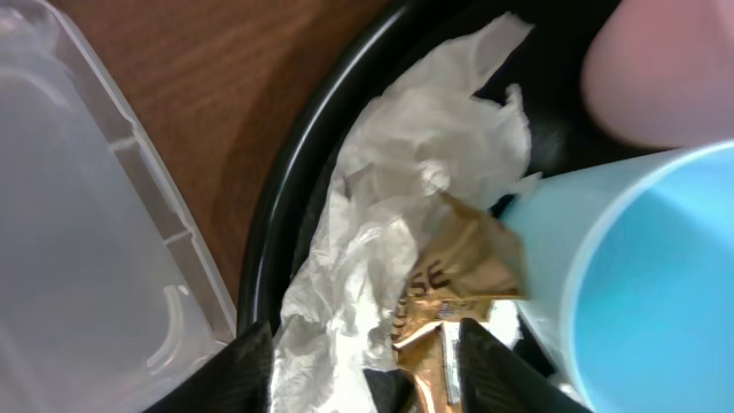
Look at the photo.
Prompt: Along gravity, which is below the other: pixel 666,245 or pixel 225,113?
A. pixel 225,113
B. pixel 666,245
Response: A.

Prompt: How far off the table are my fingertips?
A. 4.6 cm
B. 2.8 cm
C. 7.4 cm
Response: C.

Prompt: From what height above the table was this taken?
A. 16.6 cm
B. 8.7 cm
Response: A.

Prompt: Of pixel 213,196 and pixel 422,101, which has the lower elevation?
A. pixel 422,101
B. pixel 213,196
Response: B.

